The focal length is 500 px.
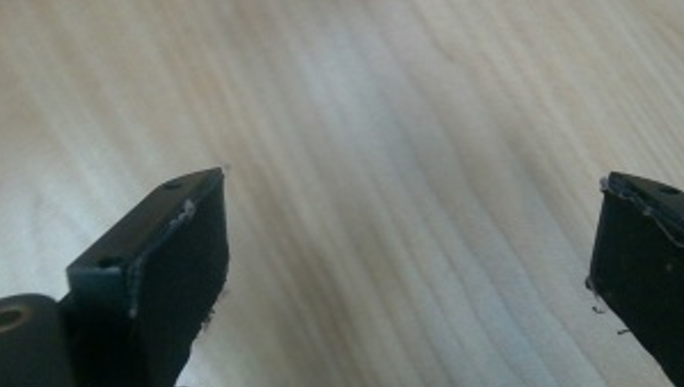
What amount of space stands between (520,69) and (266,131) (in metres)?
0.089

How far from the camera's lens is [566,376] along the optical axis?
152 mm

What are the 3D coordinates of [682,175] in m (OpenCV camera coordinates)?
(0.122, -0.006, 0.172)

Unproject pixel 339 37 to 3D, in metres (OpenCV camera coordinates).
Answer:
(-0.001, -0.050, 0.159)

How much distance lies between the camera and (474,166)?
0.159 metres

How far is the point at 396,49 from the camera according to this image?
0.161m

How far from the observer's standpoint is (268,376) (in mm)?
137

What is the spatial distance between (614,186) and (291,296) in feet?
0.289

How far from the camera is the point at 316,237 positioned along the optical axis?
14.6cm

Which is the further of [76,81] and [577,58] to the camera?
[577,58]

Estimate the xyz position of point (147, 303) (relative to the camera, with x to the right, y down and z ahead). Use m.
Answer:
(-0.027, 0.015, 0.070)

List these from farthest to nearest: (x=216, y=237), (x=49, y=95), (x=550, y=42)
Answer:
(x=550, y=42) → (x=49, y=95) → (x=216, y=237)

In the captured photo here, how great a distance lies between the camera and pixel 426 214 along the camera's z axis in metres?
0.153

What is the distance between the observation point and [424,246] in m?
0.151

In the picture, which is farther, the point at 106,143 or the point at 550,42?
the point at 550,42

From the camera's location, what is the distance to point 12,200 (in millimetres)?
134

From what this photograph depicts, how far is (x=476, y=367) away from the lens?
0.148 metres

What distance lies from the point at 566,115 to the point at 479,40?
40 mm

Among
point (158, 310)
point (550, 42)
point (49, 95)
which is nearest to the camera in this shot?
point (158, 310)

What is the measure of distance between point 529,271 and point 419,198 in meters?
0.042

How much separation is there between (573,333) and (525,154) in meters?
0.059

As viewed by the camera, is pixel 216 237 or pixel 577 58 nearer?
pixel 216 237
